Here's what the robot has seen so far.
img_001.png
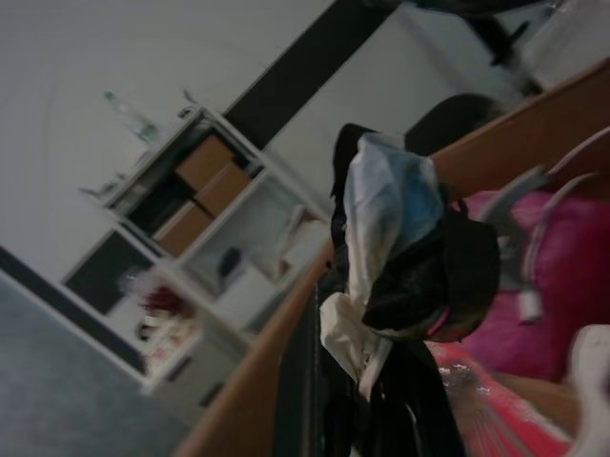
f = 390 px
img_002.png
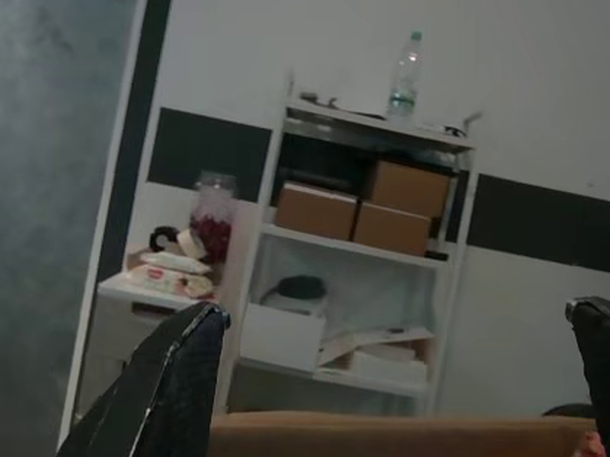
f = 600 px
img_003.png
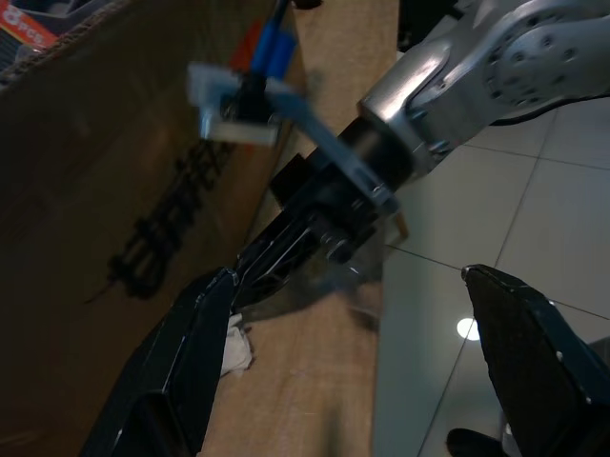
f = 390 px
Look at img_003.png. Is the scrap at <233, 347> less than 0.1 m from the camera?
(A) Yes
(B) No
(B)
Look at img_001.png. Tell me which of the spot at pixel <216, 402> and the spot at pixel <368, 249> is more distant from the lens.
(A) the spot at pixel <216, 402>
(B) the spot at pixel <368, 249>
(A)
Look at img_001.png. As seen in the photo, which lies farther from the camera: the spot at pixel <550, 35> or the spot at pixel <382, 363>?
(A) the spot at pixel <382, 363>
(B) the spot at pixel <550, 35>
(B)
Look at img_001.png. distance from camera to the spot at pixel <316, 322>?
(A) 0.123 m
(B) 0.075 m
(B)
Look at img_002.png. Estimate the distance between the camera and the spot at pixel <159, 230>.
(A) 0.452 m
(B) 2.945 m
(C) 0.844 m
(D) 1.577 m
(D)
